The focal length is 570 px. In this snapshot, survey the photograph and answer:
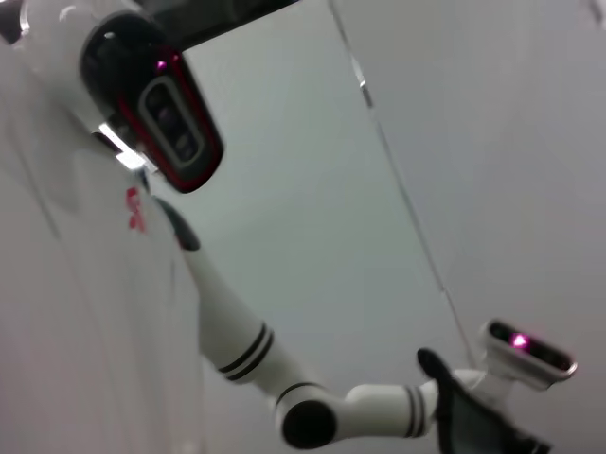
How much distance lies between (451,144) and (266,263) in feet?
1.097

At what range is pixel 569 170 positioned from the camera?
85.6 centimetres

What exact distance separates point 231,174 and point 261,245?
0.411 ft

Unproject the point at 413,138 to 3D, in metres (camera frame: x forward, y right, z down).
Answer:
(0.883, 0.160, -0.139)

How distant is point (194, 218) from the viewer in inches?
34.12

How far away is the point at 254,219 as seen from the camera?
0.860 m

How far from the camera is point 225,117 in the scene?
917 millimetres

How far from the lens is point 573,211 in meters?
0.839

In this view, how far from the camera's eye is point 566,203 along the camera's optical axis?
843 mm

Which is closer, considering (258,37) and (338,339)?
(338,339)

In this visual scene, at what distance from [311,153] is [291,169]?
0.041 metres

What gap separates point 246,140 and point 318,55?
18.5 cm

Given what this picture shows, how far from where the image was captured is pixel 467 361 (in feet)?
2.577

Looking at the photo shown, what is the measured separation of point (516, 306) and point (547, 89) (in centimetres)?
34.4

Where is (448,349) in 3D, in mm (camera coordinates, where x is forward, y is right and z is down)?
(792, 191, 167)

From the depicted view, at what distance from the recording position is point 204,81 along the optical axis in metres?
0.931

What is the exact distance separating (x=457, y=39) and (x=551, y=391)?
1.799 feet

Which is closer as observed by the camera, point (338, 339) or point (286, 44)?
point (338, 339)

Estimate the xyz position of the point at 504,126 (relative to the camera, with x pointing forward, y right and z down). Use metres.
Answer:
(0.880, 0.297, -0.156)

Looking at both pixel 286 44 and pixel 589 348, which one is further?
pixel 286 44

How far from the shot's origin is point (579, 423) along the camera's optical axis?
2.492 feet
